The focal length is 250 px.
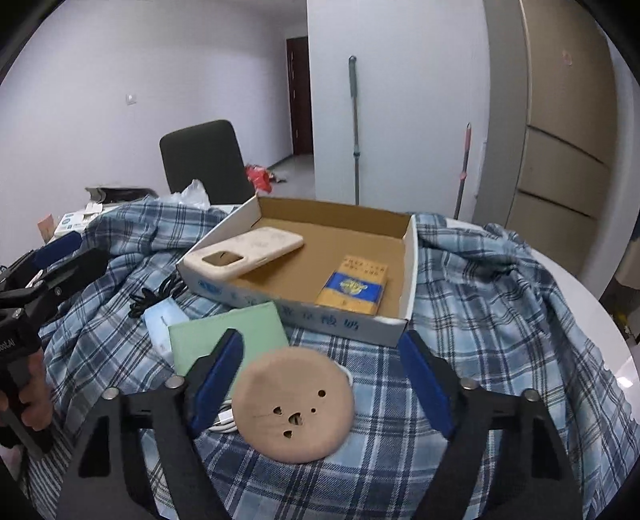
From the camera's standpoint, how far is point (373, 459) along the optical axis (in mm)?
126

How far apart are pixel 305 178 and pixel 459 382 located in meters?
3.100

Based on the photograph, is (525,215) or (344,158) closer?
(525,215)

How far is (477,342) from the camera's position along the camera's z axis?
0.192 meters

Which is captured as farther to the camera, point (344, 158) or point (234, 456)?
point (344, 158)

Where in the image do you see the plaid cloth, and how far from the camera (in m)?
[480,280], 0.264 m

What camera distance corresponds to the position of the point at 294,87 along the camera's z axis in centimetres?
318.4

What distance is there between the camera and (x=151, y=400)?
0.196 ft

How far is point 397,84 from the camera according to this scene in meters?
0.934

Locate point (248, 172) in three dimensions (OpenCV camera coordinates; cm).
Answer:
(-71.4, -96.1, 228.6)

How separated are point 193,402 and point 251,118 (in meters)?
3.255

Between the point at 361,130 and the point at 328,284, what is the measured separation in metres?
1.182

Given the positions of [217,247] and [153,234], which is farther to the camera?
[153,234]

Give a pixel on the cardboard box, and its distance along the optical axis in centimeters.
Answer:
(412, 256), 24.9 centimeters

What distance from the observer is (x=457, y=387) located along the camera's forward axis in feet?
0.223

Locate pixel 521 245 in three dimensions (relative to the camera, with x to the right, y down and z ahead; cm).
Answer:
(33.1, -3.5, 29.9)

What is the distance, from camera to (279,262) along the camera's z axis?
30.1cm

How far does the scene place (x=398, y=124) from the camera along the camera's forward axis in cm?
106.1

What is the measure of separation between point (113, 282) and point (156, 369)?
0.178 m
